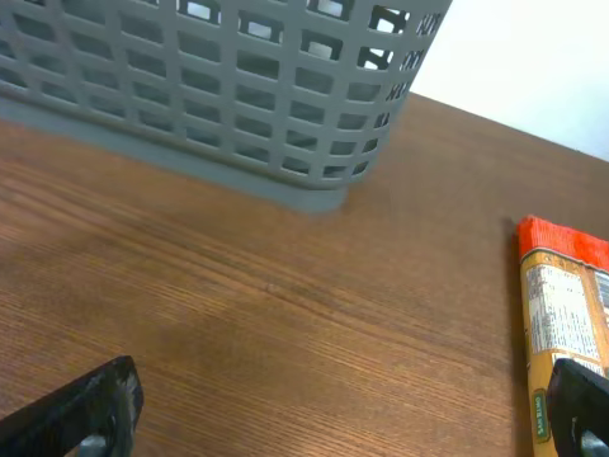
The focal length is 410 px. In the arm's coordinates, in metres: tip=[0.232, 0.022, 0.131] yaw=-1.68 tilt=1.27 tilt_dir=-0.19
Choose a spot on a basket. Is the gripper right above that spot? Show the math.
Basket: pixel (256, 86)
Spot straight below the gripper: below the picture
Offset right in the picture ≈ -0.050 m
Offset up in the picture ≈ 0.197 m
Picture right, in the arm's axes = (cos(yaw), sin(yaw)) = (cos(-1.68), sin(-1.68)) = (-0.109, -0.994)
Picture up, in the arm's axes = (-sin(yaw), cos(yaw)) = (0.994, -0.109)
Move = offset right × picture right + offset up × picture up = -0.050 × (-0.109, -0.994) + 0.197 × (0.994, -0.109) = (0.201, 0.028) m
Goal = tip + move = (0.232, 0.022) + (0.201, 0.028) = (0.433, 0.050) m
Distance to move = √(0.201² + 0.028²) = 0.203 m
Lined up (within 0.02 m)? 0.203 ≥ 0.02, so no
